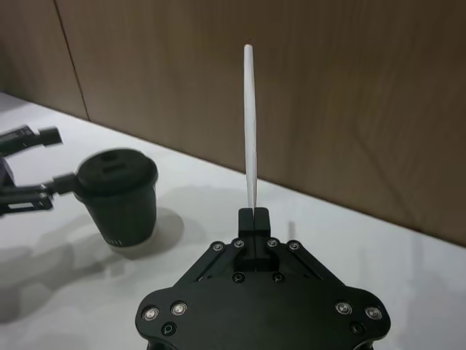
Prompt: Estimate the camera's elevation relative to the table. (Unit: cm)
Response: 29.0

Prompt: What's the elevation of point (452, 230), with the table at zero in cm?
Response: 3.6

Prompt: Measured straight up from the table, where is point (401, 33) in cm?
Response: 23.5

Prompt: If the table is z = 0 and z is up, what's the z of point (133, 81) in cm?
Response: 10.2

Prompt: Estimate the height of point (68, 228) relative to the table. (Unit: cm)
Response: 0.0

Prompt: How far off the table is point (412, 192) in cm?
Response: 6.9

